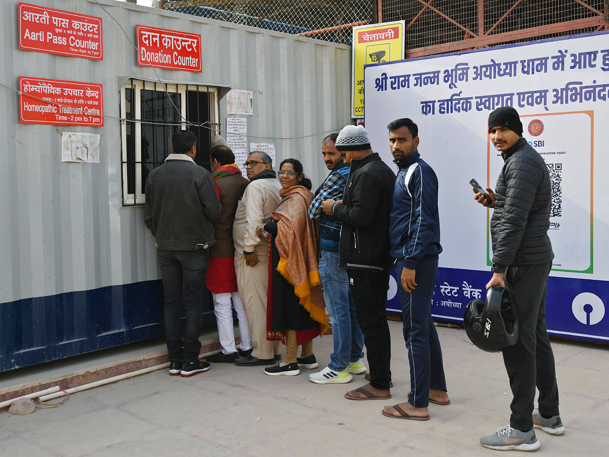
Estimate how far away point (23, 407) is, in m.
4.117
